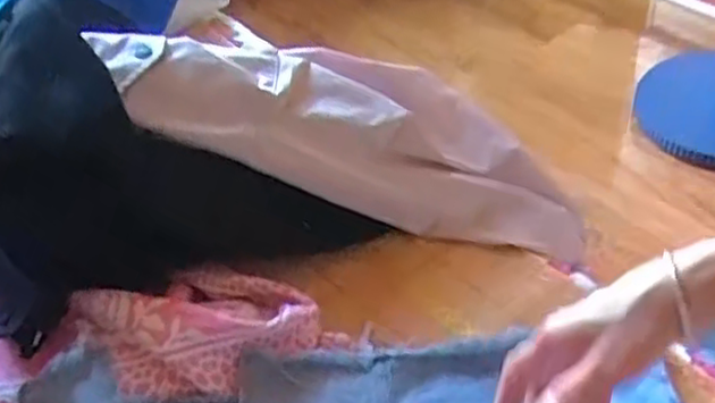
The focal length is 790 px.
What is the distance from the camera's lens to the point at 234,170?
68.2cm

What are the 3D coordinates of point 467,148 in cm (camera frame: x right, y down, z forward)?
(11.1, -5.4, 80.3)

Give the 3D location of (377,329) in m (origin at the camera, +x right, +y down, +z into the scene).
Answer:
(0.017, 0.109, 0.668)

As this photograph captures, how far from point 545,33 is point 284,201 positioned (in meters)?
1.258

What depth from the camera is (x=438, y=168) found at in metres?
0.739

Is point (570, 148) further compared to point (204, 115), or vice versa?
point (570, 148)

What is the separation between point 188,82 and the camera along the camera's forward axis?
2.196ft

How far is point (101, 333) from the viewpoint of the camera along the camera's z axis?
63.0 centimetres

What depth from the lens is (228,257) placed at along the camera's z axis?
0.698 m

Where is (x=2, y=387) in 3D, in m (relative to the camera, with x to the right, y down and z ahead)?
(-0.271, 0.142, 0.602)

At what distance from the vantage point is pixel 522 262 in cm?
71.0

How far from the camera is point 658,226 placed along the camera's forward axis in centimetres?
131.9

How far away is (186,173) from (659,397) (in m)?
0.413

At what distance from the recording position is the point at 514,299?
2.256 ft

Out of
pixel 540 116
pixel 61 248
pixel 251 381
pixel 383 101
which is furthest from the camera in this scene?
pixel 540 116

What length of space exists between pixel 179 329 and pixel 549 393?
28.4cm

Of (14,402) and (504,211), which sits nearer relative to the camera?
(14,402)

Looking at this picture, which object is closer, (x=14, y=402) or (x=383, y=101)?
(x=14, y=402)

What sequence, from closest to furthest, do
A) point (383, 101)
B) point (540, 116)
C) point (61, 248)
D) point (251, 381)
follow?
point (251, 381), point (61, 248), point (383, 101), point (540, 116)

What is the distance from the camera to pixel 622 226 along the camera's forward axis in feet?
4.327

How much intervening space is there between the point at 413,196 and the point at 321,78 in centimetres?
14.2

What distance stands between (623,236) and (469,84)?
0.468 m

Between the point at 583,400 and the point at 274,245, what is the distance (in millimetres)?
341
